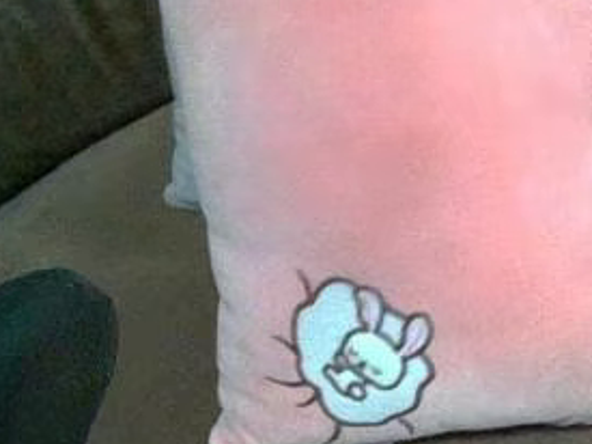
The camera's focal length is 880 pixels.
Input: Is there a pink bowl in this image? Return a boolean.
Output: false
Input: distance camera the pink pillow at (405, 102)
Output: approx. 43.2 centimetres
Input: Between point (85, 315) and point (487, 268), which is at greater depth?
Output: point (487, 268)
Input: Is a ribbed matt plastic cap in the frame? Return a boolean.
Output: false
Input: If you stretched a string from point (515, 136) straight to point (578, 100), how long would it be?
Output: approx. 3.9 centimetres
